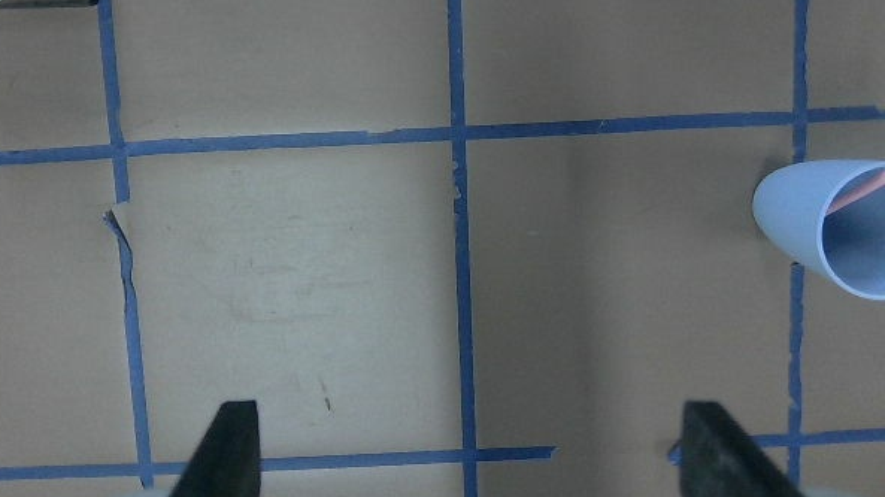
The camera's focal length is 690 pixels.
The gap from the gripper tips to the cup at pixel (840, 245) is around forty-two centimetres.
